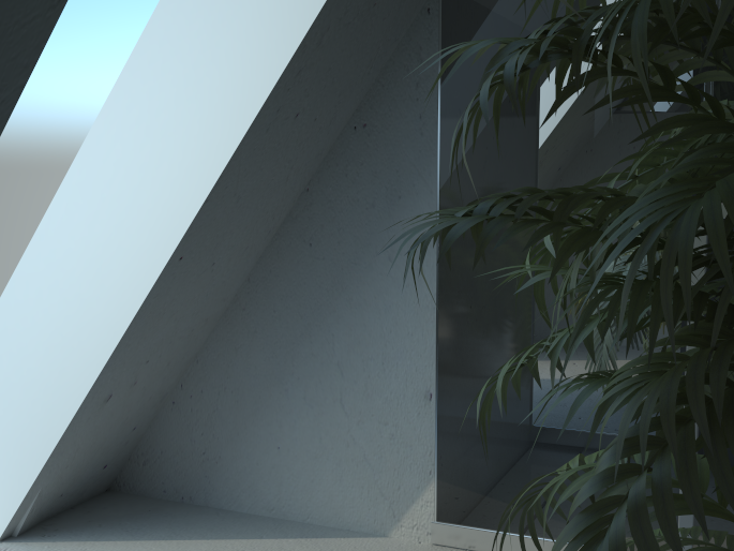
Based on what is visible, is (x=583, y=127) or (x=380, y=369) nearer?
(x=583, y=127)

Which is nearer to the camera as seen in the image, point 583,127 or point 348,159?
point 583,127

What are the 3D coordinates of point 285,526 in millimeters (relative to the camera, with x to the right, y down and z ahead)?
(-215, 664, 2486)

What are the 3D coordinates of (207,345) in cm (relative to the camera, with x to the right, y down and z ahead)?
(-44, 19, 258)

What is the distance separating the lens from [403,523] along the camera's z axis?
2.40 meters

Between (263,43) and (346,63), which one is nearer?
(263,43)

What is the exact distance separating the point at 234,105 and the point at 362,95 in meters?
0.44

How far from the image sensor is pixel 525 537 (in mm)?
2271

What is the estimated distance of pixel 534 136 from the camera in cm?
218

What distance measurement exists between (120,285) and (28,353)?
332 millimetres

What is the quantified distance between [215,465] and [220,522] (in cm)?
17

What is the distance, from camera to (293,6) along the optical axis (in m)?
1.90

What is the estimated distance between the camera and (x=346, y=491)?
8.06 ft

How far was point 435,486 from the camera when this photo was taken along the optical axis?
236 centimetres

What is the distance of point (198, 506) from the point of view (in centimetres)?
264

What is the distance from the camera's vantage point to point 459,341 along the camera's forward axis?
7.53 ft

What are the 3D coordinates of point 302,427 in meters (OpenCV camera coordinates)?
(-0.17, 0.40, 2.49)

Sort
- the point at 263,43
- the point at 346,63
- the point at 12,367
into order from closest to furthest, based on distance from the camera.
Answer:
the point at 263,43 < the point at 346,63 < the point at 12,367

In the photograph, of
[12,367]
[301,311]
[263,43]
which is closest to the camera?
[263,43]

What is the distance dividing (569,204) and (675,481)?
0.36 meters

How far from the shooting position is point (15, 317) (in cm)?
227

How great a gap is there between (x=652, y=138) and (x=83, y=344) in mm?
1512

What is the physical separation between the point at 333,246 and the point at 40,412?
0.82 meters
